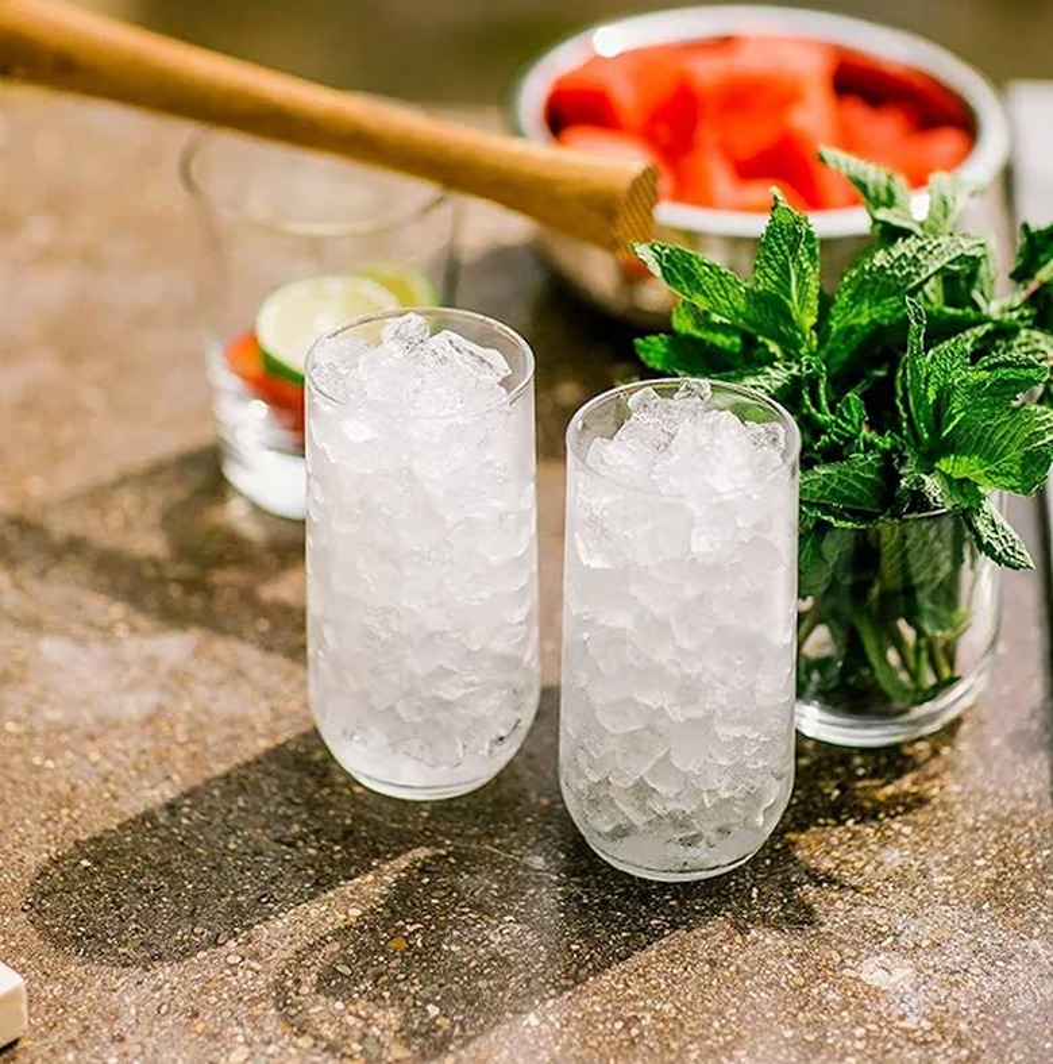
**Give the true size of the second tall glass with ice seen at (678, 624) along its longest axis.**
5.6 inches

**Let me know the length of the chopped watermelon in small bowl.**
7.4 inches

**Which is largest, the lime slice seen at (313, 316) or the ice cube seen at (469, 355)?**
the lime slice

